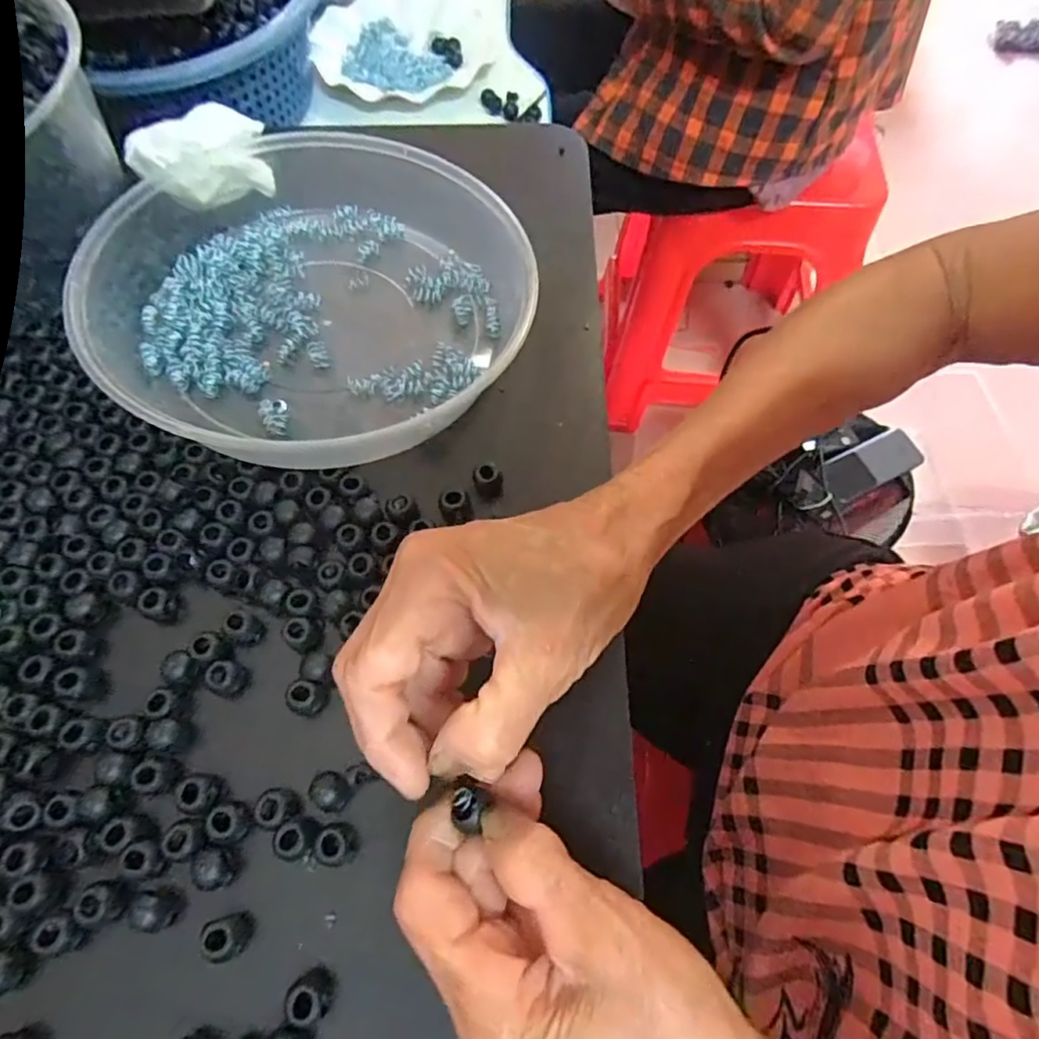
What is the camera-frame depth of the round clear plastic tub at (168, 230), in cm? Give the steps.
Opposite edges: (62, 297), (536, 297)
Physical span parallel to the image plane ≈ 26.0 cm
Span in pixels = 536 − 62 = 474 px
Focal length ≈ 620 px
Depth = focal length × physical span ÷ span in pixels = 620 × 26.0 ÷ 474 = 34.0 cm
